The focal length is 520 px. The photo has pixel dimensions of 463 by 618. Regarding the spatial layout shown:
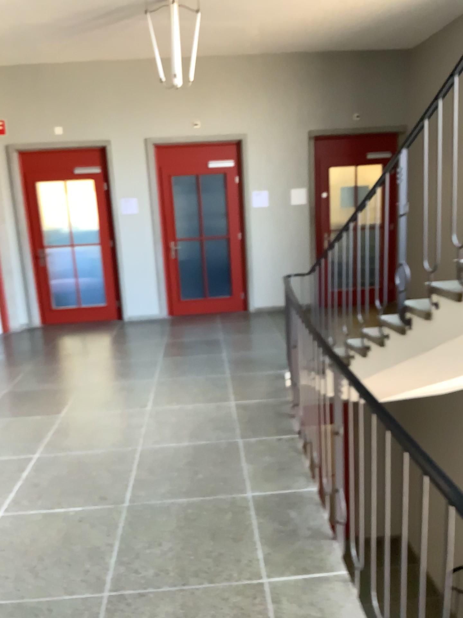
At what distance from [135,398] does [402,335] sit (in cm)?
226

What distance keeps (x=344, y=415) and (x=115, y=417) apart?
2286mm

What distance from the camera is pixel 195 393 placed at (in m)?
4.41

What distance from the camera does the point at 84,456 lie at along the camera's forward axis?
3.43 metres

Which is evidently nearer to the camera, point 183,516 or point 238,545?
point 238,545

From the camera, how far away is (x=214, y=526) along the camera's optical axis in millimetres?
2639

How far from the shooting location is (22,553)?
2.51 m

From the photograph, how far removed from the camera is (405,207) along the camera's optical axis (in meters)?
3.05

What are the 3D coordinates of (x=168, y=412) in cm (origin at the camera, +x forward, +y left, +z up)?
(405, 48, -86)

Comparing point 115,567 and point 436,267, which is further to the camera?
point 436,267

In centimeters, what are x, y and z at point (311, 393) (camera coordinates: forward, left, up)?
(294, -45, -51)

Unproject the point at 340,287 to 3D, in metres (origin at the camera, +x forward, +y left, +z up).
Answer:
(4.05, -0.85, 0.12)

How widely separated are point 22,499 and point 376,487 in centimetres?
210

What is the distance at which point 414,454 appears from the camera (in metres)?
1.40

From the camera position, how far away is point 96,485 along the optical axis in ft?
10.1

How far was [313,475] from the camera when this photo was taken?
2.98m

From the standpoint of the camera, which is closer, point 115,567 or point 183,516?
point 115,567

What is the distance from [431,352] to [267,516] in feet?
4.36

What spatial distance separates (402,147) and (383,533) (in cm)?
214

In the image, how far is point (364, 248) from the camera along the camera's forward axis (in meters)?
3.60

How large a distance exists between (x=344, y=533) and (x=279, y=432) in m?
1.32
